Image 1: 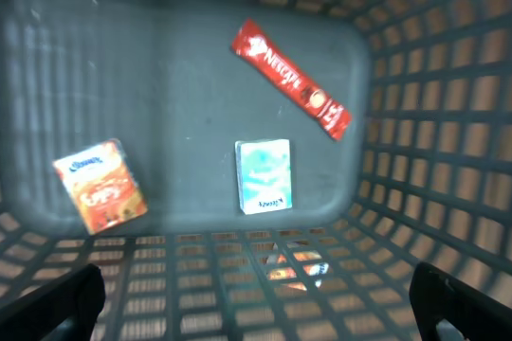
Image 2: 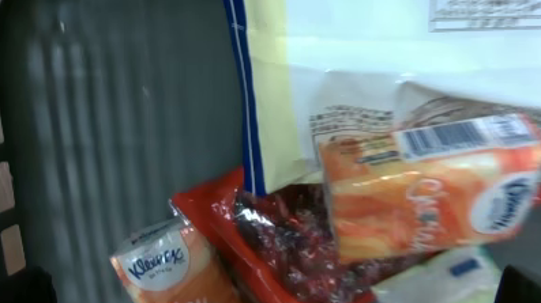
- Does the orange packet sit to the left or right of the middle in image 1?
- left
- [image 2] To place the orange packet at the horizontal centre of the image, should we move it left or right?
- left
